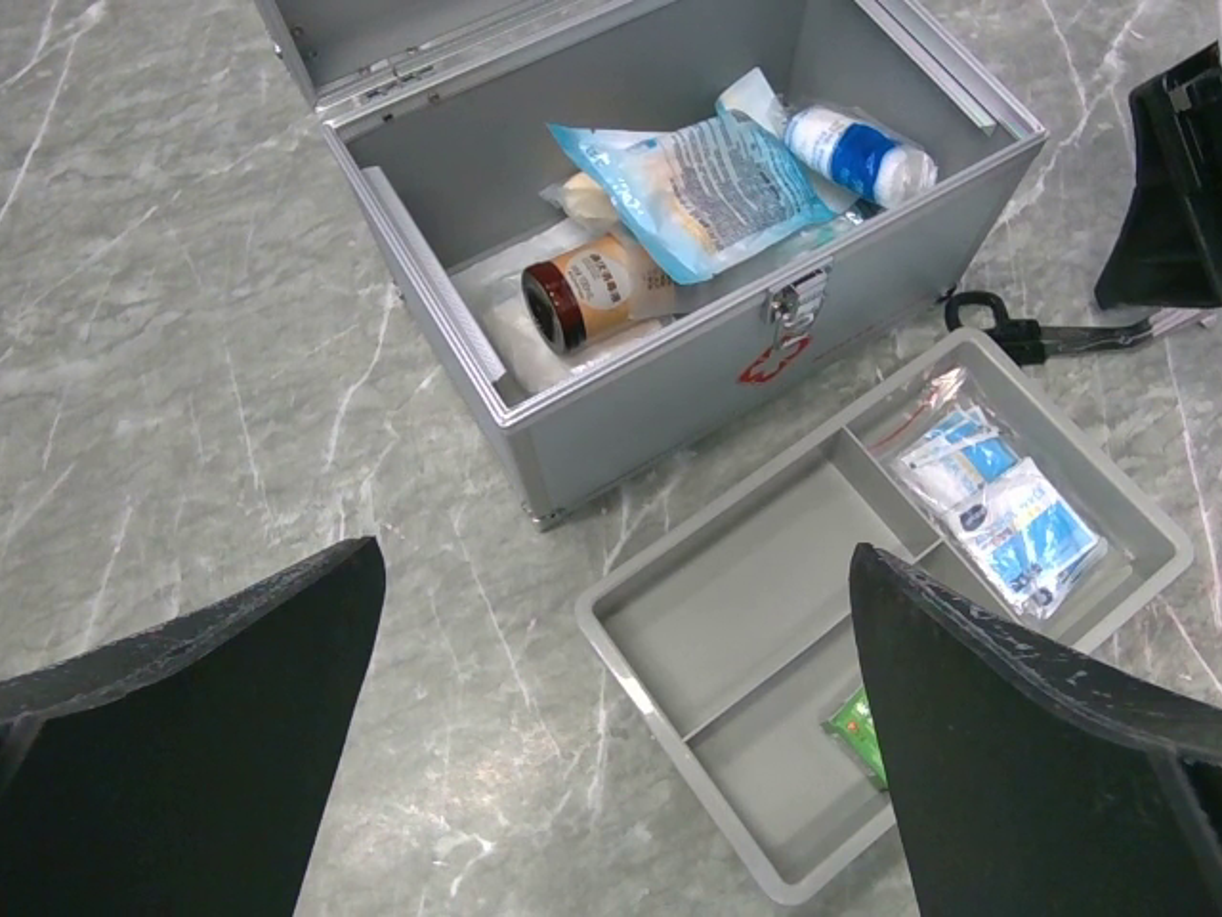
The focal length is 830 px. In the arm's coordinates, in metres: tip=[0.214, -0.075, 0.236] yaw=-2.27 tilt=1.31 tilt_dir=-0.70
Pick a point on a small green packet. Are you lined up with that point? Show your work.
Small green packet: at (848, 725)
Where the gripper would land if lowered vertically: (621, 721)
Offset right in the image ≈ 0.094 m
Offset up in the image ≈ -0.002 m
Image right, in the arm's axes = (cos(yaw), sin(yaw)) = (cos(-2.27), sin(-2.27)) = (-0.644, -0.765)
Image up, in the arm's axes = (-sin(yaw), cos(yaw)) = (0.765, -0.644)
Move = offset right × image right + offset up × image up = 0.094 × (-0.644, -0.765) + (-0.002) × (0.765, -0.644) = (-0.062, -0.071) m
New position = tip + move = (0.214, -0.075) + (-0.062, -0.071) = (0.152, -0.146) m
Length of the move = √((-0.062)² + (-0.071)²) = 0.094 m
Lined up (within 0.02 m)? 0.094 ≥ 0.02, so no
